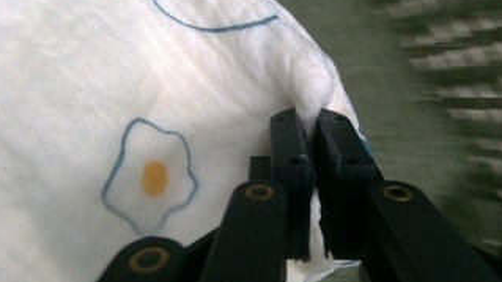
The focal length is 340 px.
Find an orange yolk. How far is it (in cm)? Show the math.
Position in the image: (150, 178)
Endpoints: (155, 161), (155, 196)
Apparent size = 196 - 161 = 35 px
Physical size ~ 1.2 cm
Distance = focal length * physical size / apparent size = 340 * 1.2 / 35 = 11.7 cm
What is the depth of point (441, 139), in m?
0.164
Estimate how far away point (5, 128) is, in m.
0.098
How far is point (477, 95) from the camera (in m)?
0.140
